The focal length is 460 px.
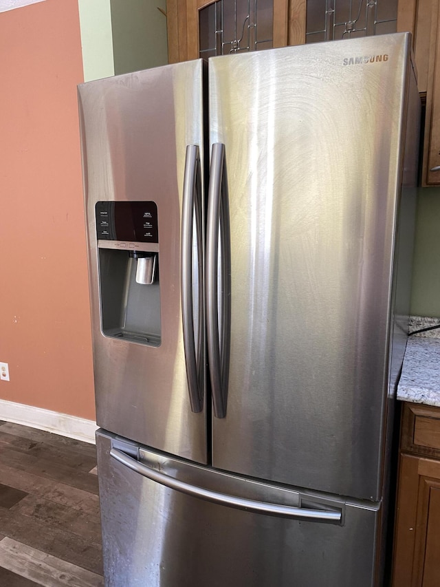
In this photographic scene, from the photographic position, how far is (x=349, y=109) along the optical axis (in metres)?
1.02

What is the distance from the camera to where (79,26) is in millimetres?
2371

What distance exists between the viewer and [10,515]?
2.20m

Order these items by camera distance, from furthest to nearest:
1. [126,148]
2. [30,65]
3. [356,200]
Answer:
[30,65] > [126,148] > [356,200]

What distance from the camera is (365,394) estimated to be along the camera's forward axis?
3.73 feet

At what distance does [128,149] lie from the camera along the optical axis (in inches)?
51.6

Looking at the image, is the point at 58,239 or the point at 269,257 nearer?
the point at 269,257

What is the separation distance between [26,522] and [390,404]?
1.80 metres

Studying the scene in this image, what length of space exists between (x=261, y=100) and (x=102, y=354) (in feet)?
2.99

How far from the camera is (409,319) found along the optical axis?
6.08ft

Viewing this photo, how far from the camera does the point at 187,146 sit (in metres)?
1.20

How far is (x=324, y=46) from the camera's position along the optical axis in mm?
1020

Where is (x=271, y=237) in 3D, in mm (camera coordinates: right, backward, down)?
(127, -1145, -139)

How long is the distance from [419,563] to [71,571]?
1312mm

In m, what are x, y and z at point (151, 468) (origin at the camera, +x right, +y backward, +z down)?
(-0.21, -1.44, 0.54)

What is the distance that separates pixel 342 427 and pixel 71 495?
5.63ft

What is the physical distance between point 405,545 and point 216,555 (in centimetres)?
57

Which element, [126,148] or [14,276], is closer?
[126,148]

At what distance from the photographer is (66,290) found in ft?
9.05

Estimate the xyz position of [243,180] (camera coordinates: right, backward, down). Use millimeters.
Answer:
(57, -1147, -280)

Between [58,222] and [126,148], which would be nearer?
[126,148]

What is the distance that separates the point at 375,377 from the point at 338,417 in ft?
0.47

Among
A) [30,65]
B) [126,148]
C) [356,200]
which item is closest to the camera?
[356,200]
